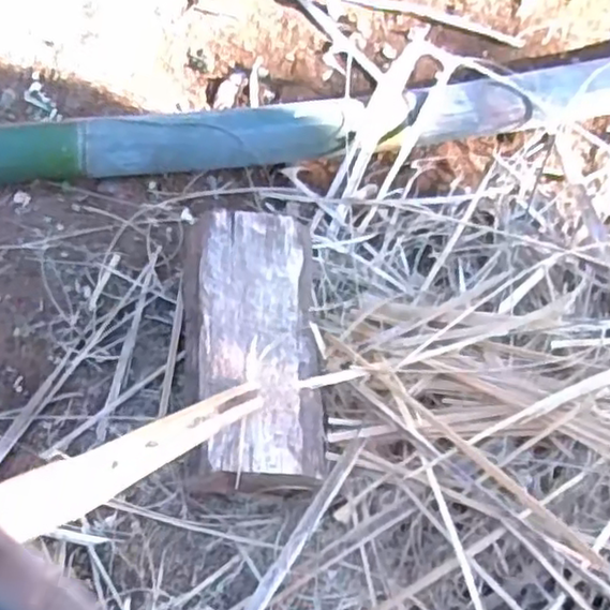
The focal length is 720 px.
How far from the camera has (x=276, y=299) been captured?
27.57 inches

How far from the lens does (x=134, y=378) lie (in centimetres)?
79.0

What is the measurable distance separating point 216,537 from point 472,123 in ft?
1.862

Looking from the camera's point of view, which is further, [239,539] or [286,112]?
[286,112]

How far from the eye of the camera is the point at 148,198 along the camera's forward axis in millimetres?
879

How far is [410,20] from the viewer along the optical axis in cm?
105.4

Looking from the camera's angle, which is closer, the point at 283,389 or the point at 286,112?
the point at 283,389

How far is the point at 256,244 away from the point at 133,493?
11.32 inches

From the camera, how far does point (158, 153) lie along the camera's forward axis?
33.07 inches

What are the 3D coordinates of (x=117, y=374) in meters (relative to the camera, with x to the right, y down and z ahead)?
(-0.209, 0.078, 0.791)

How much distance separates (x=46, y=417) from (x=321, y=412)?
0.307m

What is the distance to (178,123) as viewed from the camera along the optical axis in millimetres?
834

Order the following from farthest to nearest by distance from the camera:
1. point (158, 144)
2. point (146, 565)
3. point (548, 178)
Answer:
point (548, 178), point (158, 144), point (146, 565)

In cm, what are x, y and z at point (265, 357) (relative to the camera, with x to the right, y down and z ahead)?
(-3.7, 5.0, 67.5)

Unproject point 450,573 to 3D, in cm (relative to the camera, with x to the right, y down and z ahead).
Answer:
(12.8, 23.7, 63.1)

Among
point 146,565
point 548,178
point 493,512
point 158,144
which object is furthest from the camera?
point 548,178

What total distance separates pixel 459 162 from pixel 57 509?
753 mm

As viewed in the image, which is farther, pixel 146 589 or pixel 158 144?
pixel 158 144

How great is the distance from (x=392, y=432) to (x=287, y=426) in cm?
9.7

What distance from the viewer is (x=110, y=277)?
0.837 meters

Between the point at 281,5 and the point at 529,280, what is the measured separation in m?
0.557

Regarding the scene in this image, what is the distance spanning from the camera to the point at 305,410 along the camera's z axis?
0.662 metres

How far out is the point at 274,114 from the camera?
86.4 cm
